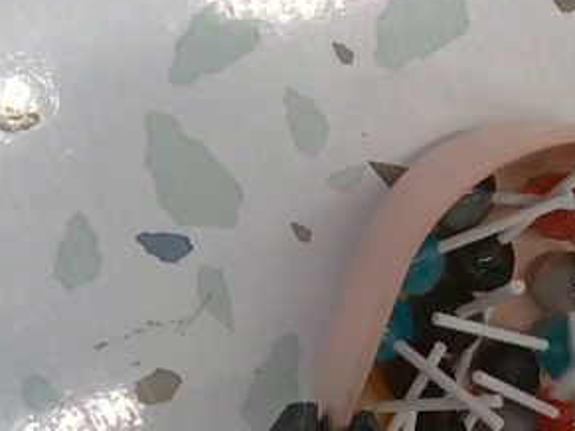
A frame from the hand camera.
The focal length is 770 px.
Question: More than 80 millimetres between the camera and the point at column 556, row 386? (yes/no)
Answer: Yes

Question: I want the one farther from the camera, the point at column 64, row 354 or the point at column 380, row 297.
Answer: The point at column 64, row 354

Question: Need depth of the point at column 542, row 374 from the camera. A rough figure will do.
Answer: 165 millimetres

